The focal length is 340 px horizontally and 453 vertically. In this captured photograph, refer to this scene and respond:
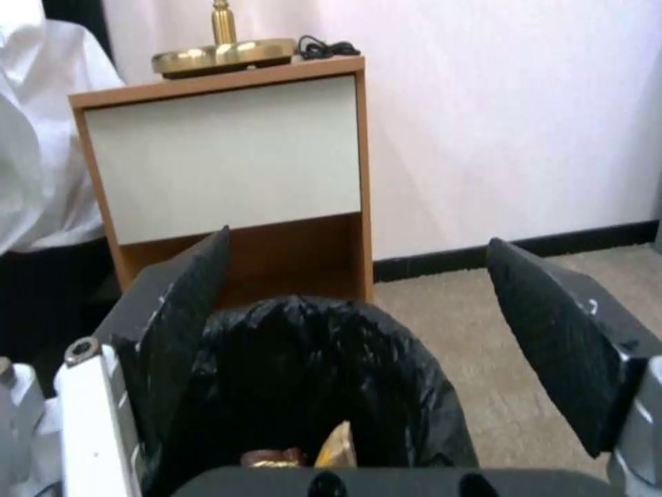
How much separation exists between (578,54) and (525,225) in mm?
315

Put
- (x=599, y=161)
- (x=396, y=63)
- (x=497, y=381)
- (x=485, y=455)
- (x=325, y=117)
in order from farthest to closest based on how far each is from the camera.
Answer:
1. (x=599, y=161)
2. (x=396, y=63)
3. (x=497, y=381)
4. (x=485, y=455)
5. (x=325, y=117)

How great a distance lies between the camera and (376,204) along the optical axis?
847mm

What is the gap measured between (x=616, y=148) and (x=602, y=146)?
0.038 meters

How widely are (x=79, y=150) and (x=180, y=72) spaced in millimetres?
206

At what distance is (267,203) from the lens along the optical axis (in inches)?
19.17

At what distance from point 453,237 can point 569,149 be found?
1.036 feet

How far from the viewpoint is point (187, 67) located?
0.463 metres

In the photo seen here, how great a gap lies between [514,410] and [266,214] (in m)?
0.489

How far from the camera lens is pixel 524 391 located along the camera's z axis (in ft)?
1.996

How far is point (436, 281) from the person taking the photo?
89.9 centimetres

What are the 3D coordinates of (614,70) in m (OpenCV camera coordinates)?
(0.651, -0.306, 0.761)

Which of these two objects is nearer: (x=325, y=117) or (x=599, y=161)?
(x=325, y=117)

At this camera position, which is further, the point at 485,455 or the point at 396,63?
the point at 396,63

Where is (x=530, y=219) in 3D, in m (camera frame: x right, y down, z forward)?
(0.528, -0.059, 0.877)

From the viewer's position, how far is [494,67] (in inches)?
29.43

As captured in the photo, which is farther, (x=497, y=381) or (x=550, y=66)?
(x=550, y=66)

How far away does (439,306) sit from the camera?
2.686 feet

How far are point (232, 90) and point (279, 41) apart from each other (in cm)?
10.2

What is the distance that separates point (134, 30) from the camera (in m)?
0.690

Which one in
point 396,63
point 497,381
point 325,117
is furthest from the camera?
point 396,63

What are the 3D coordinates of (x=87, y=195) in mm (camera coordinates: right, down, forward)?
(-386, -65, 535)

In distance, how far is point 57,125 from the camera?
1.592 feet
